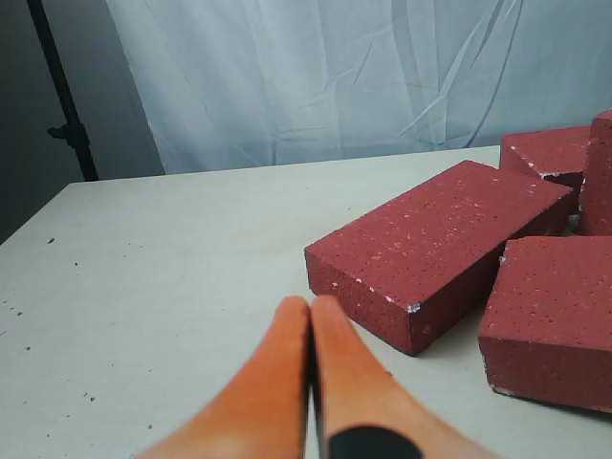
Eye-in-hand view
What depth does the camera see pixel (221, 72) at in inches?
27.5

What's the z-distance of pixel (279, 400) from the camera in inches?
2.9

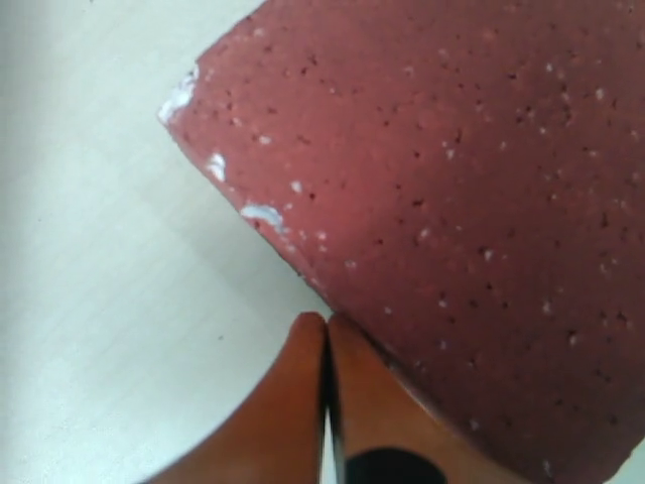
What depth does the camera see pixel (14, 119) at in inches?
5.7

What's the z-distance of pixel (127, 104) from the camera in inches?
5.9

